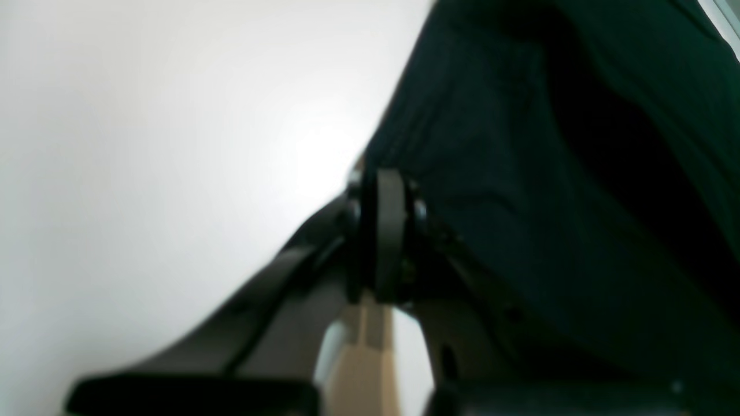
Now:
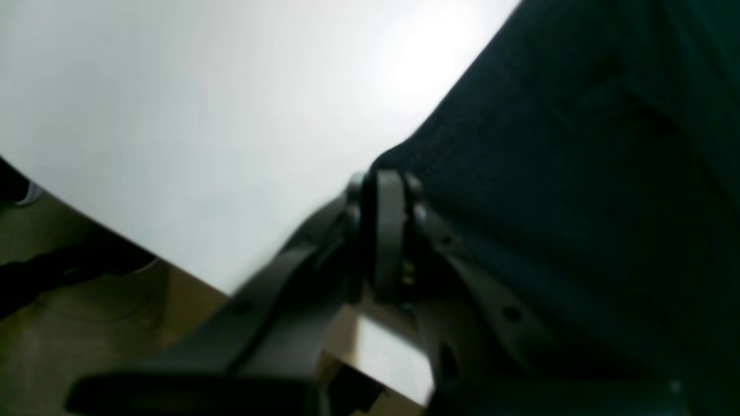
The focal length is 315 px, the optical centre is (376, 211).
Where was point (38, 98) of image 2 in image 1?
out of view
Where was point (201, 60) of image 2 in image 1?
out of view
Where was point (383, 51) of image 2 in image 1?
out of view
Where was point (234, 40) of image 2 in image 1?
out of view
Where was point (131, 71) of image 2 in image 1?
out of view
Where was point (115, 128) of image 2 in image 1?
out of view
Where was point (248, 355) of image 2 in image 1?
on the gripper
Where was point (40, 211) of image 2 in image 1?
out of view
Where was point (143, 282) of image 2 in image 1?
out of view
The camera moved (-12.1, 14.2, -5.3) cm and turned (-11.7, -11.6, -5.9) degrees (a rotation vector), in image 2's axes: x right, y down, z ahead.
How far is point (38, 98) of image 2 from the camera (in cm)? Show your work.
Same point in image 1: out of view, so can't triangulate
Depth by eye ~ 13.0 cm
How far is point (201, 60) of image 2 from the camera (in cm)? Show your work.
Same point in image 1: out of view, so can't triangulate
Depth by eye ~ 13.8 cm
